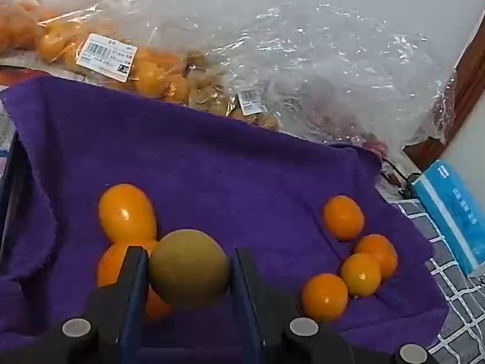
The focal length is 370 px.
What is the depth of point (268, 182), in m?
0.329
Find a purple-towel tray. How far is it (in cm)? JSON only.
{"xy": [223, 161], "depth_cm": 32.4}
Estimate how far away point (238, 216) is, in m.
0.275
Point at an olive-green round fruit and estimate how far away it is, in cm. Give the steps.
Position in the image: (188, 268)
Edges: (190, 229), (190, 308)
Size in the image = 308 − 229 = 79 px
Physical size ≈ 2.5 cm
Depth = focal length × physical size ÷ size in the image = 370 × 2.5 ÷ 79 = 11.7 cm
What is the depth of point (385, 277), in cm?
26.7
